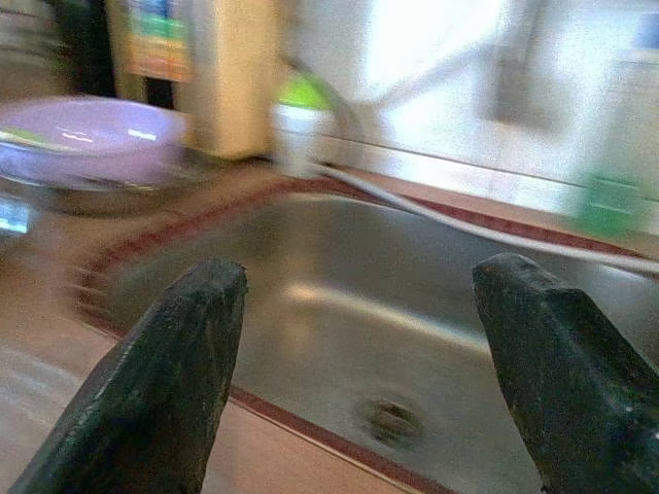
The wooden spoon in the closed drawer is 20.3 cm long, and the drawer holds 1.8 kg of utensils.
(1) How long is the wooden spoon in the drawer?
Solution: 20.3 cm
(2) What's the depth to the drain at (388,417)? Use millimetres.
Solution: 389
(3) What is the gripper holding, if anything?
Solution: Nothing
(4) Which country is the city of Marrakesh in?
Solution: Marrakesh is in Morocco.
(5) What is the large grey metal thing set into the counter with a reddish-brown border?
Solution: A sink
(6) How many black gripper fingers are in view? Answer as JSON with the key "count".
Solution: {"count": 2}
